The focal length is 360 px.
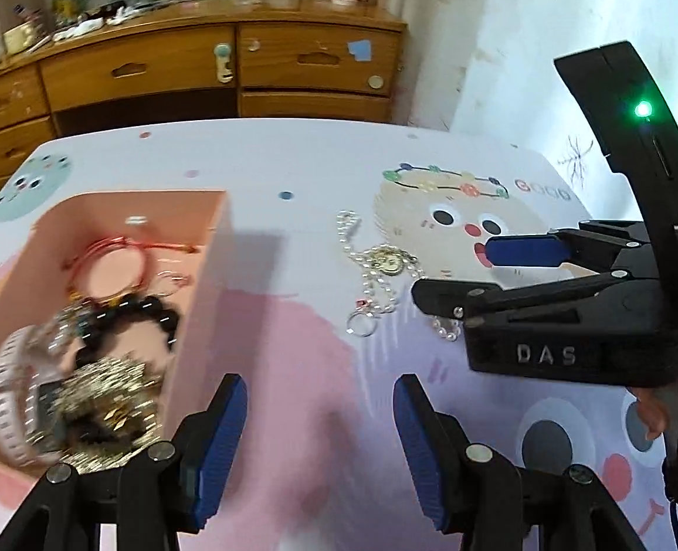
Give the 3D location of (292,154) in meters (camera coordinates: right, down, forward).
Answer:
(-0.042, -0.113, 0.322)

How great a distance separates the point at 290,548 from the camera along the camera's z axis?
0.127 meters

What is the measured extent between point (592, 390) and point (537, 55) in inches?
15.85

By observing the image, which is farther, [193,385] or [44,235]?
[44,235]

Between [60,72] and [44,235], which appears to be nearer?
[44,235]

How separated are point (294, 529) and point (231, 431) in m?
0.080

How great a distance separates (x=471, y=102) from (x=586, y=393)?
0.398 m

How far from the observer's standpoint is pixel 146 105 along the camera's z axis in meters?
0.680

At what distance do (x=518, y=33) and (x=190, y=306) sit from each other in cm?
47.9

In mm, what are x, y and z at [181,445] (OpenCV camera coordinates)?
(-38, 42, 75)

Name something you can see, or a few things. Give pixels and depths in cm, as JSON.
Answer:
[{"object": "pink box", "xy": [195, 317], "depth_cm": 15.6}]

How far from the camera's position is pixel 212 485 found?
7.2 cm

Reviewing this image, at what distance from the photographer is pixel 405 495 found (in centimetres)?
14.9

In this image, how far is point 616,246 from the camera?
13.6 cm

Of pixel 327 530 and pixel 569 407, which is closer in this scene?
pixel 327 530

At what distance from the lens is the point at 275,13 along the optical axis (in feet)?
1.859

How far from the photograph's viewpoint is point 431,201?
29.9cm

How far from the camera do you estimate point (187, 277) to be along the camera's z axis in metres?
0.215
